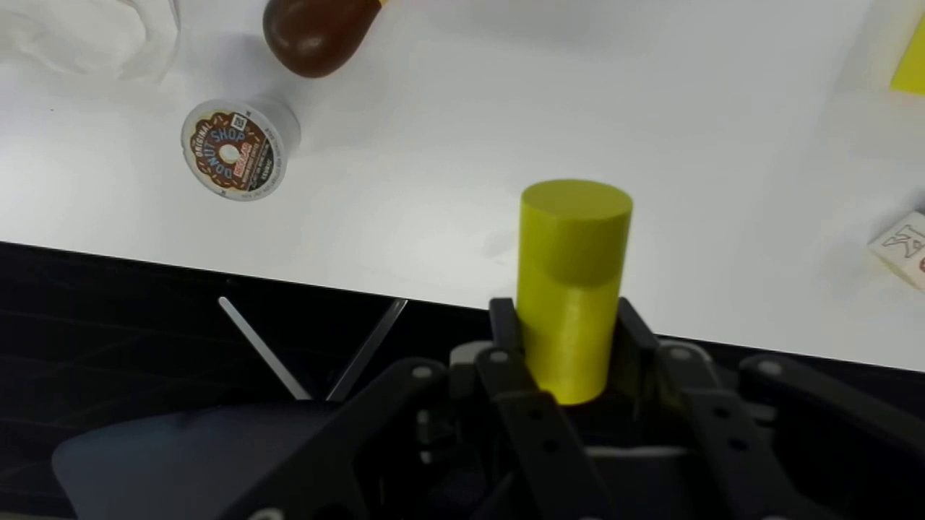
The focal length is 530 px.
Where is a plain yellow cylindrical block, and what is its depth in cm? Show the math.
Location: (574, 289)
Opposite edges: (516, 284), (618, 299)
Span in pixels = sqrt((618 - 516)^2 + (299 - 284)^2) = 103 px
Actual span ≈ 2.7 cm
Distance = focal length * actual span / span in pixels = 530 * 2.7 / 103 = 13.9 cm
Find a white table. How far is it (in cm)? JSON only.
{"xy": [405, 217], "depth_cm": 32.0}
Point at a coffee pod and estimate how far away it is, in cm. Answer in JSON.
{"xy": [235, 151], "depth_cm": 25.0}
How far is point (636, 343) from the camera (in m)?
0.139
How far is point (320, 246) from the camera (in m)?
0.329
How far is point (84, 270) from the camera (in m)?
1.088
